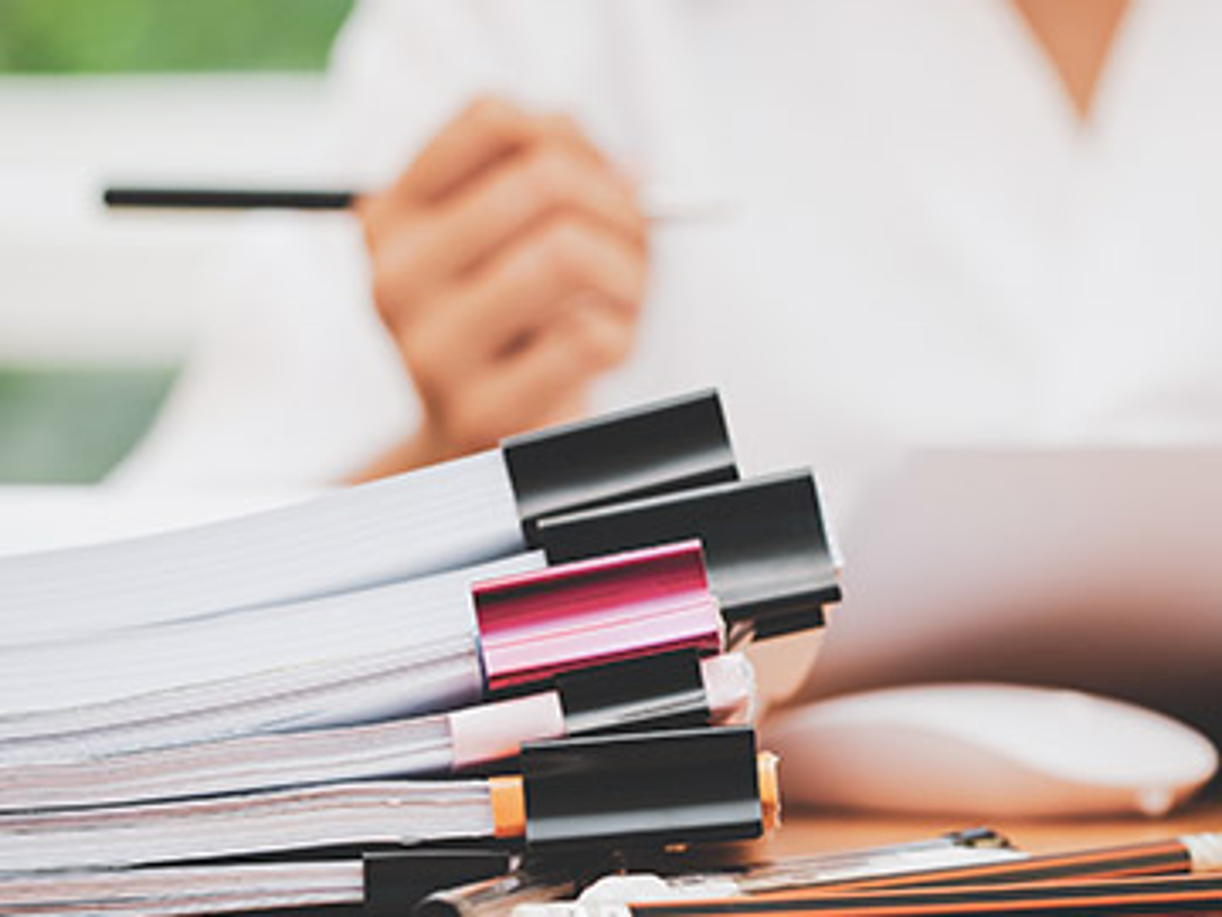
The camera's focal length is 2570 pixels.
The object referred to as the black binder clip at [734, 541] is roughly 0.048 m long.
